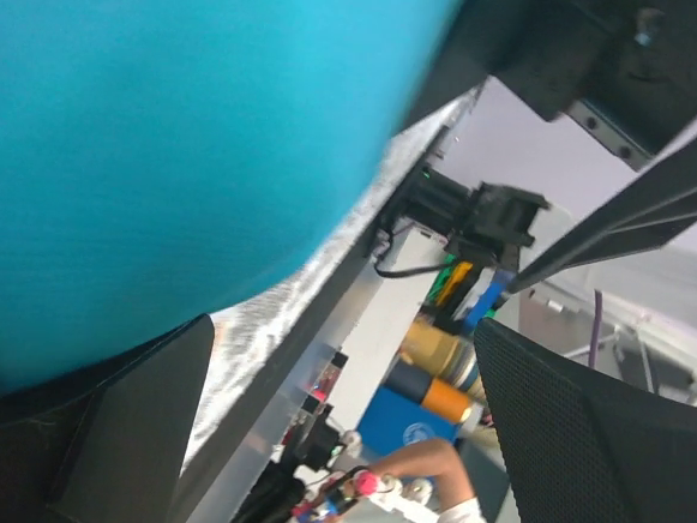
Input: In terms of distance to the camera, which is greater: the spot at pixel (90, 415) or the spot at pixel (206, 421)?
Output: the spot at pixel (206, 421)
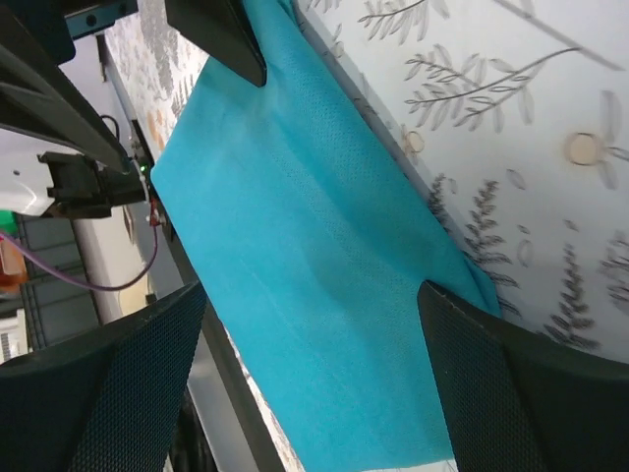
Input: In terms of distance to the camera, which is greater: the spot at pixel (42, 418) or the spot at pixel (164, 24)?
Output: the spot at pixel (164, 24)
